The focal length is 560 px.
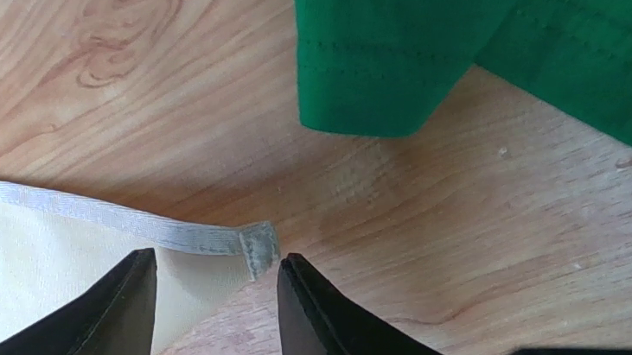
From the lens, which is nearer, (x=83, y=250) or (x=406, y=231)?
(x=406, y=231)

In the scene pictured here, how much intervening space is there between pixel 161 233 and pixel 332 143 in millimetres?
60

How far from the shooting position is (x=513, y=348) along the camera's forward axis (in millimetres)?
152

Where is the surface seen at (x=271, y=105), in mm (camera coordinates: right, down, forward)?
(-13, -20, 158)

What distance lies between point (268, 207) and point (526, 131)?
0.069 meters

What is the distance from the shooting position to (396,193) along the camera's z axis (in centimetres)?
15.3

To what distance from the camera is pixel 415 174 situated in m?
0.151

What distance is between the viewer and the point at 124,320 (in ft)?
0.319

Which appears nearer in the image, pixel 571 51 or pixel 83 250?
pixel 571 51

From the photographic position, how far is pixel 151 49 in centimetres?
16.6

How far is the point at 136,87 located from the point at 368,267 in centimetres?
8.9

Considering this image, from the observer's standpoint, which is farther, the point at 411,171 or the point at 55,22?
the point at 55,22

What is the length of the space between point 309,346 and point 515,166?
7.7 cm

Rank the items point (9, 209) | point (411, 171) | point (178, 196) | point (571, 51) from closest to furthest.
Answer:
point (571, 51) < point (411, 171) < point (178, 196) < point (9, 209)

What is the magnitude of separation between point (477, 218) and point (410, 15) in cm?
5.4

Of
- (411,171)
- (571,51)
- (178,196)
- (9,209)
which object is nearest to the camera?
(571,51)

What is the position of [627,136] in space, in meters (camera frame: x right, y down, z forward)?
(0.058, -0.007, 0.118)

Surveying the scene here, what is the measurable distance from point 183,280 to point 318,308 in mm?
83

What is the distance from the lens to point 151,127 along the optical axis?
0.170 m

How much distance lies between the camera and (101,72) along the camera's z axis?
0.172 metres

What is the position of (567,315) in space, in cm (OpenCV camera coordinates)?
(6.0, 3.4, 14.7)

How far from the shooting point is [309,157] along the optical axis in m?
0.158

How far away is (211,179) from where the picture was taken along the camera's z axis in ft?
0.549
